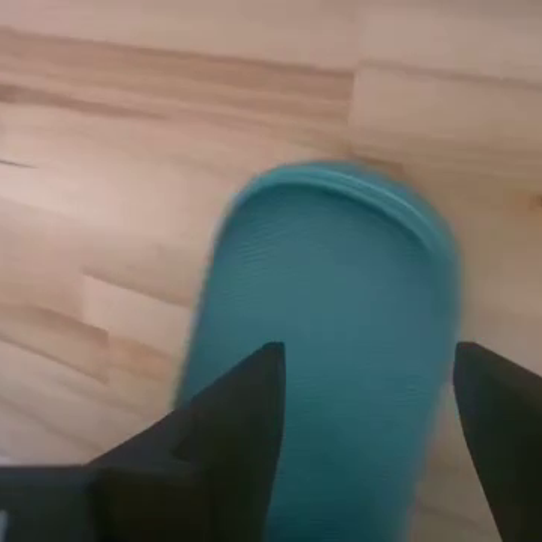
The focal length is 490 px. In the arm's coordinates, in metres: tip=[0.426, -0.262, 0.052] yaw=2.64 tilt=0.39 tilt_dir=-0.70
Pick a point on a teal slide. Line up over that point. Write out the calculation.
Teal slide: at (331, 273)
Spot straight below the gripper: (421, 293)
Offset right in the image ≈ -0.029 m
Offset up in the image ≈ 0.005 m
Image right, in the arm's axes = (cos(yaw), sin(yaw)) = (cos(2.64), sin(2.64)) = (-0.877, 0.481)
Image up, in the arm's axes = (-sin(yaw), cos(yaw)) = (-0.481, -0.877)
Move = offset right × image right + offset up × image up = -0.029 × (-0.877, 0.481) + 0.005 × (-0.481, -0.877) = (0.023, -0.018) m
New position = tip + move = (0.426, -0.262) + (0.023, -0.018) = (0.449, -0.280) m
Length of the move = √(0.023² + (-0.018)²) = 0.029 m
Lined up before the move (within 0.02 m)? 0.029 ≥ 0.02, so no
